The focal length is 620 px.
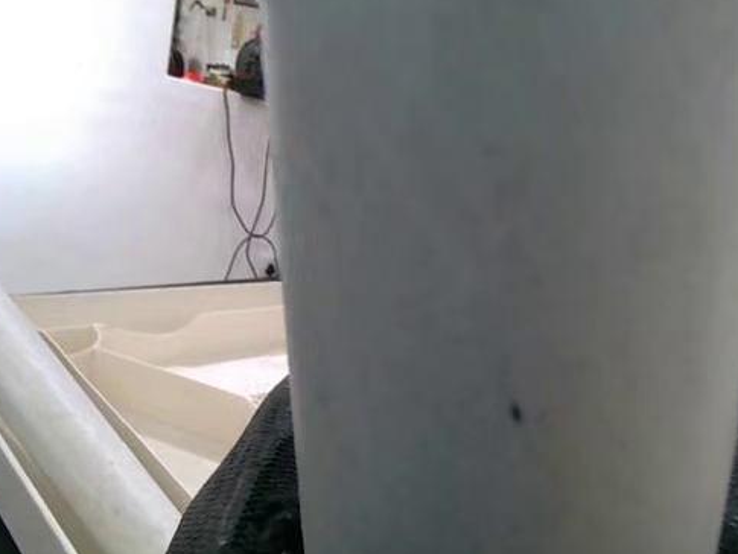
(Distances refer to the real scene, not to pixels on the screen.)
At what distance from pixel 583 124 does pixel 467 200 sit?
0.011m

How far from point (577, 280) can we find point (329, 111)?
0.026 metres

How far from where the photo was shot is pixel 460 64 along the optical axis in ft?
0.163

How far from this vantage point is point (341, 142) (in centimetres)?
5.5

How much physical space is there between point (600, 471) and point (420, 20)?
0.043 meters

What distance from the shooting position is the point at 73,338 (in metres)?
0.368

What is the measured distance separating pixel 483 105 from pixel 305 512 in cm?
4.0

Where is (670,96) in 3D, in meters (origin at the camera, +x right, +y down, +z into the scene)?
(0.025, -0.015, 0.049)

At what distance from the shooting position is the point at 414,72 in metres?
0.051

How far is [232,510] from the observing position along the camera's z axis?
0.207ft

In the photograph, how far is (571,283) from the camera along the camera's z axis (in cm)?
5.2

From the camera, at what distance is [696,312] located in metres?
0.052

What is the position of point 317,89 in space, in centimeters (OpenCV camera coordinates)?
(-0.4, -1.6, 5.5)

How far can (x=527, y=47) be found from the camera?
0.159 ft

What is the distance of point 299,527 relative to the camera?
0.202 feet

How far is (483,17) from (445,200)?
1.5 cm

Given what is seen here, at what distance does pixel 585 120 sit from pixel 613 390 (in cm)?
2.4

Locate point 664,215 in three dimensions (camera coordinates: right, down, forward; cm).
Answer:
(2.5, -0.5, 5.0)
